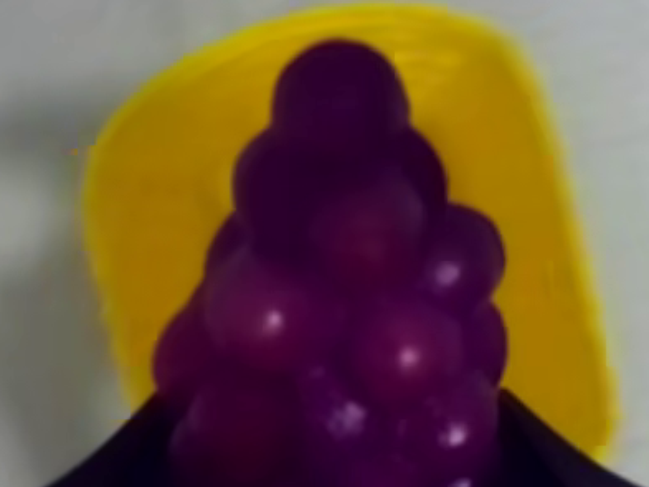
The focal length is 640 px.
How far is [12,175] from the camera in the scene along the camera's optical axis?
1.263 feet

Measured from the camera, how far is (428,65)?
11.13 inches

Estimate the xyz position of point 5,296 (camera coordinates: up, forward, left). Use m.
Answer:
(-0.034, 0.389, 0.213)

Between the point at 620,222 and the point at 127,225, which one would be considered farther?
the point at 620,222

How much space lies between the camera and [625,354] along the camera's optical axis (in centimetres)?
33.6

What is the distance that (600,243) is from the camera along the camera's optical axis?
1.102ft

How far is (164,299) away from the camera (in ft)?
0.970

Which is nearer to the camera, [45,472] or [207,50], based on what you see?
[207,50]

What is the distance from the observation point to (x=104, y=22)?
14.63 inches

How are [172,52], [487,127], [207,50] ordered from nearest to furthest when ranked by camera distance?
[207,50] < [487,127] < [172,52]

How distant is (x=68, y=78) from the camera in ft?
1.236

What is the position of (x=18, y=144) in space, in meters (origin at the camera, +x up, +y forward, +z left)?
(0.066, 0.383, 0.201)

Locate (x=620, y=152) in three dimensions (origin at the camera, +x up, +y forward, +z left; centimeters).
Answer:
(5.2, 33.2, -16.7)

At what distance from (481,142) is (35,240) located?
0.280 metres

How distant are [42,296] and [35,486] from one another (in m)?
0.138

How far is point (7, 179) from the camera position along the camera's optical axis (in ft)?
1.265

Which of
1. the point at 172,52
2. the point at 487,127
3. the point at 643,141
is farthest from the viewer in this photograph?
the point at 172,52

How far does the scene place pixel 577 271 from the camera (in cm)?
22.9

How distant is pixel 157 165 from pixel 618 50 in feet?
0.859

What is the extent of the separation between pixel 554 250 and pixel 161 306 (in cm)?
17.6

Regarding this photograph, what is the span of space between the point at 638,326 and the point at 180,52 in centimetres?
31.3

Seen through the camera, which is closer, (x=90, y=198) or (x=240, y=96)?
(x=90, y=198)
